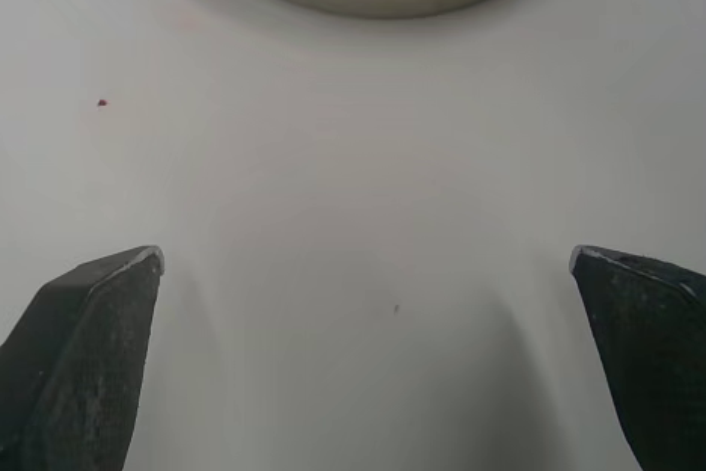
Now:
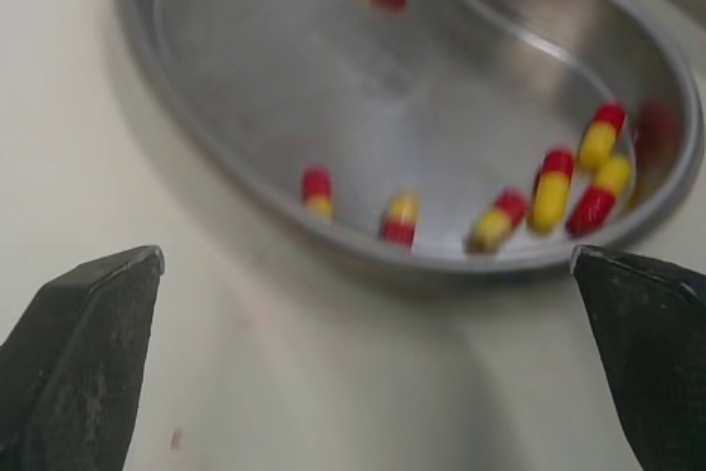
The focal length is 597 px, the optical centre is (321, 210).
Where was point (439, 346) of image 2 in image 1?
[349, 46]
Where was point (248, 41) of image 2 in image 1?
out of view
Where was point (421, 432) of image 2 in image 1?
[326, 102]
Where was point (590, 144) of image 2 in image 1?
out of view
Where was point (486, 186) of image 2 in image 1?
out of view
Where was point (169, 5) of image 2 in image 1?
out of view
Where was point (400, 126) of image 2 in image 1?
out of view
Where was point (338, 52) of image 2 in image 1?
out of view
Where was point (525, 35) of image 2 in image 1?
out of view
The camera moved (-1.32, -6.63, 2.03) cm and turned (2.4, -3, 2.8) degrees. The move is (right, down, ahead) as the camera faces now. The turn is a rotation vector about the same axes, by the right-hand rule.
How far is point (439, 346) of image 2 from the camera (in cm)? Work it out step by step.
In image 1: (349, 46)
Lens distortion: small
Without the rotation = (349, 46) rotated by (-2.4, 3, -2.8) degrees = (373, 70)
Disparity in y = 70 − 346 = -276 px
Pixels from centre = 70 − 210 = -140 px
Depth = (focal length × move down − pixels from centre × move ahead) ÷ disparity = (597 × (-6.63) − (-140) × 2.03) ÷ (-276) = (-3958.11 − (-284.2)) ÷ (-276) = -3673.91 ÷ (-276) = 13.3 cm
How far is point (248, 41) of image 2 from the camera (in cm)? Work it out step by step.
In image 1: out of view, so can't triangulate
Estimated depth ≈ 17.7 cm
